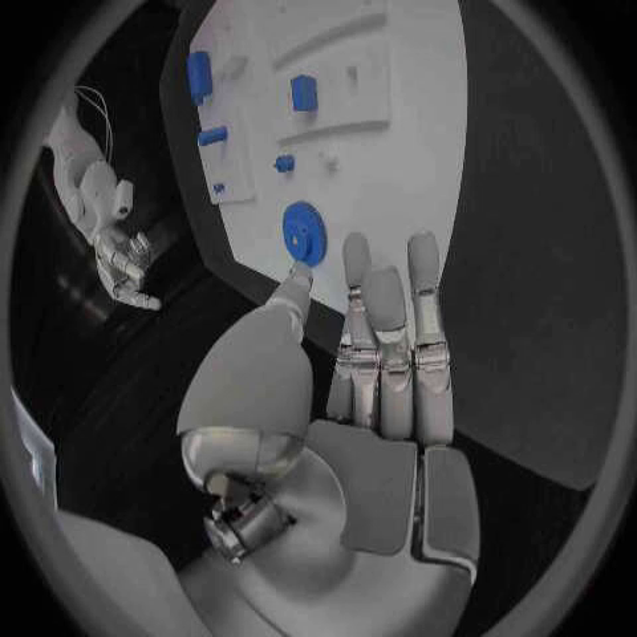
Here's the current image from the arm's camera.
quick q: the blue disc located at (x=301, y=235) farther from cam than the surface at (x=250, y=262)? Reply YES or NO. NO.
